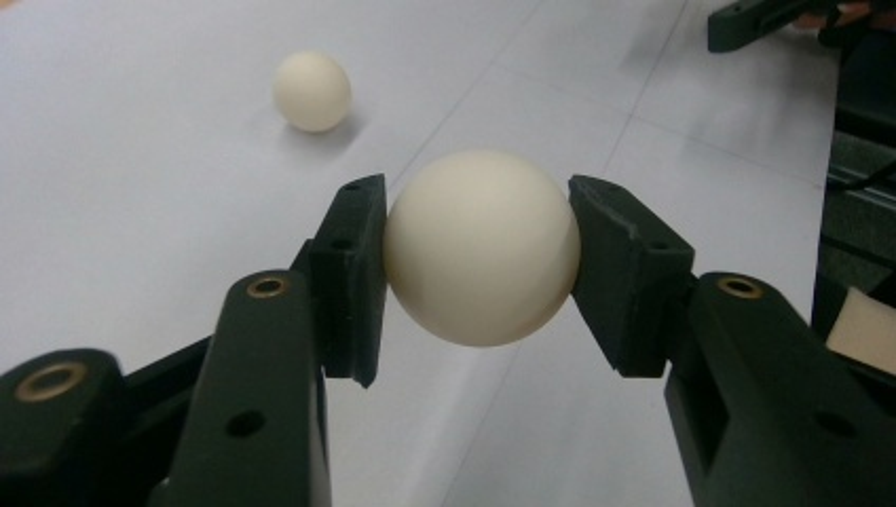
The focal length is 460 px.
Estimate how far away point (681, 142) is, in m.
0.263
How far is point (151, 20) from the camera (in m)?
0.301
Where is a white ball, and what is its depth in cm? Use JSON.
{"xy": [311, 87], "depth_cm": 22.4}
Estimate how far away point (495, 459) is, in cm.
16.8
